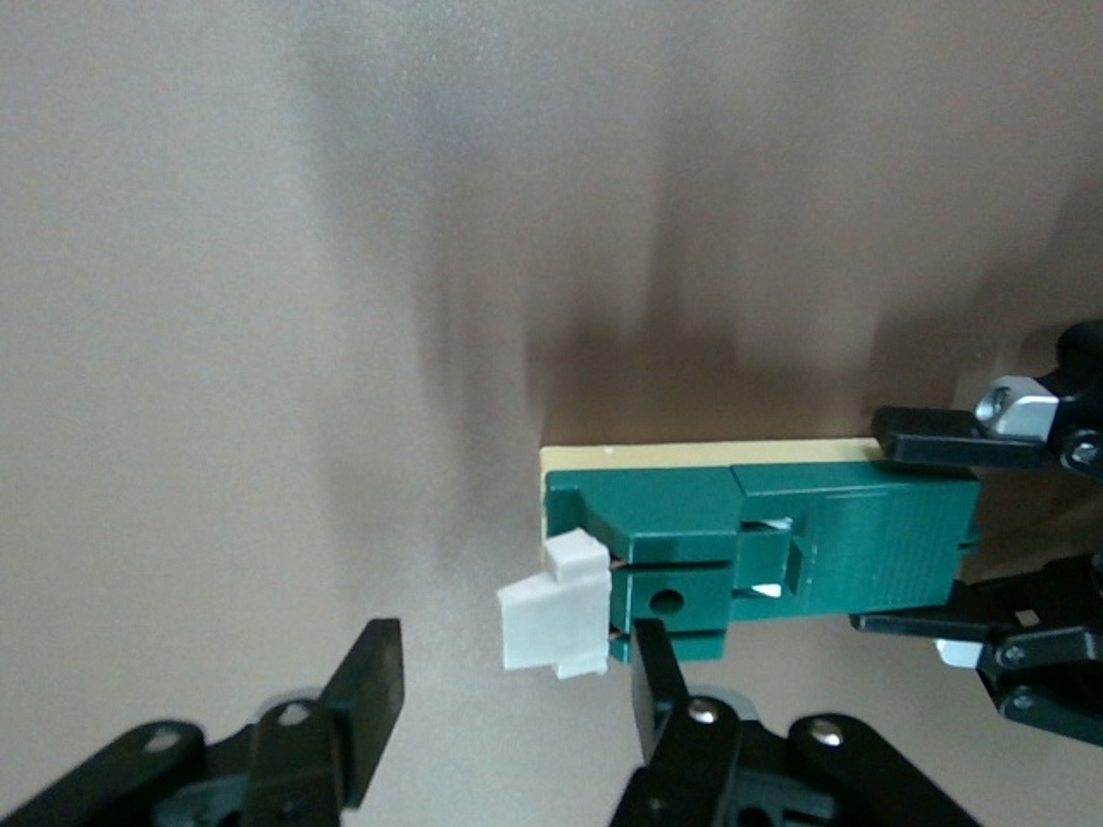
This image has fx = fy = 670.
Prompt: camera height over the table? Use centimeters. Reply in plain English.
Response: The camera is at 18.0 centimetres.

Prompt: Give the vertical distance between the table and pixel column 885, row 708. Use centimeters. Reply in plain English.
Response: It's 0.0 centimetres up.

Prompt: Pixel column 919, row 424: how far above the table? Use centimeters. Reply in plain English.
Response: It's 2.4 centimetres up.

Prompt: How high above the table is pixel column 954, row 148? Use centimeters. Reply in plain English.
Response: Its height is 0.0 centimetres.

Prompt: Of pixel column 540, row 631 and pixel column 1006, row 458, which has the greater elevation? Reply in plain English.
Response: Pixel column 540, row 631 is higher.

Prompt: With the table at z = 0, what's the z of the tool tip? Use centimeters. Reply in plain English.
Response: The drop is 5.3 centimetres.

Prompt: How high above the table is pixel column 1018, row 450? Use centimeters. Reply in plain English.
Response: It's 3.3 centimetres up.

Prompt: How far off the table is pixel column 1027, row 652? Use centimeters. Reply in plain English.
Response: It's 3.8 centimetres up.

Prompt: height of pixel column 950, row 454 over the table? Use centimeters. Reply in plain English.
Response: Its height is 3.0 centimetres.

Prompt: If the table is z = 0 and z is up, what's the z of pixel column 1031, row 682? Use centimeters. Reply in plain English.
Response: Its height is 3.7 centimetres.

